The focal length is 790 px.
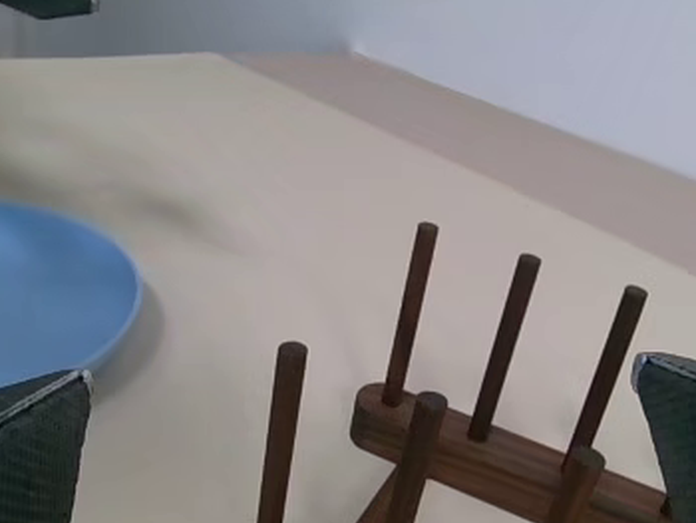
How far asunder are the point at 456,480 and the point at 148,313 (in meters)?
0.171

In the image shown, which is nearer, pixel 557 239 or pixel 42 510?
pixel 42 510

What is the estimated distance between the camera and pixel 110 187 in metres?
0.503

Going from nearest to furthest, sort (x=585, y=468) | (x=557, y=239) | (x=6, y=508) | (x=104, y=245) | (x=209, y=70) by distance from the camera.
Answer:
1. (x=6, y=508)
2. (x=585, y=468)
3. (x=104, y=245)
4. (x=557, y=239)
5. (x=209, y=70)

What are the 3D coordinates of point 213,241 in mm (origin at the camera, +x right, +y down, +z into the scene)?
(-78, -11, 452)

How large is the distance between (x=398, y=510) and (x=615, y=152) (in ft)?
2.103

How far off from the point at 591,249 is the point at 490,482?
0.284m

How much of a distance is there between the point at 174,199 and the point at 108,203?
0.140 ft

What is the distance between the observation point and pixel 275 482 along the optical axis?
0.693 feet

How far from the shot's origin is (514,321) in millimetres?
280

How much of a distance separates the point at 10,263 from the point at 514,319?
249mm

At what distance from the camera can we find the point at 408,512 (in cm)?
19.9

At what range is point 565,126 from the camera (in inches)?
31.64

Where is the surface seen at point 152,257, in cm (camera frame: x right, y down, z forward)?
(-10.9, -0.2, 42.7)

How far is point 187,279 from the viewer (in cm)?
40.9

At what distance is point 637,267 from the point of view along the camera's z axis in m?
0.522

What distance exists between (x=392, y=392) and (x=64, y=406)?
0.228 m

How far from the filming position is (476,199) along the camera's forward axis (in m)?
0.595

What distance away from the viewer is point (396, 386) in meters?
0.306

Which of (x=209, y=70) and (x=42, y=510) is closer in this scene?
(x=42, y=510)

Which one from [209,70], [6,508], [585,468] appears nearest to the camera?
[6,508]

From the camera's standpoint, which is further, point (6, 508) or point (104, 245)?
point (104, 245)

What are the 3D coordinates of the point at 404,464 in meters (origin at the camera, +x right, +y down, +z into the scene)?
(0.014, 0.052, 0.195)
